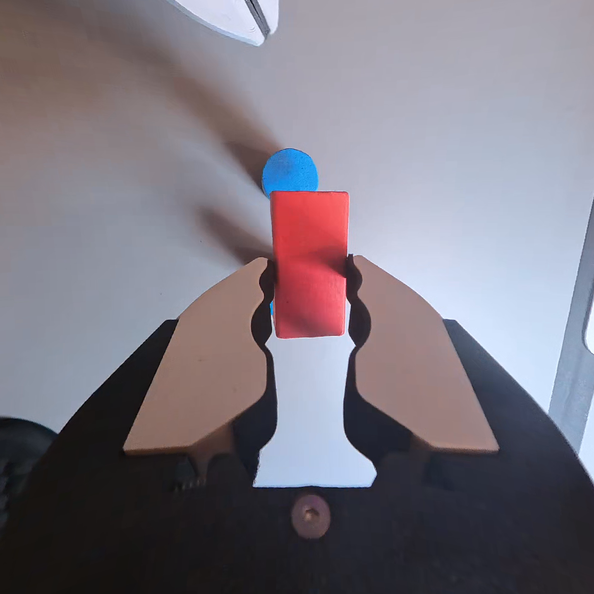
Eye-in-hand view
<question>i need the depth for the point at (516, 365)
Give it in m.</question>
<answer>about 0.298 metres</answer>
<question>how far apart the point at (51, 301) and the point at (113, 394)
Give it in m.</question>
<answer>about 0.203 metres</answer>
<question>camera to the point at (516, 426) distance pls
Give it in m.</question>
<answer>about 0.065 metres</answer>
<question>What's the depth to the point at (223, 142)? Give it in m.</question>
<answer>about 0.216 metres</answer>
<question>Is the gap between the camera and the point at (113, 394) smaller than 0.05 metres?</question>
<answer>no</answer>
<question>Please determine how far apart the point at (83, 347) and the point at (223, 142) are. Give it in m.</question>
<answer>about 0.174 metres</answer>
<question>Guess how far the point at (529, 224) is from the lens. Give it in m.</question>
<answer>about 0.258 metres</answer>
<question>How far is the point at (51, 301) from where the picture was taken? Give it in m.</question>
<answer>about 0.234 metres</answer>
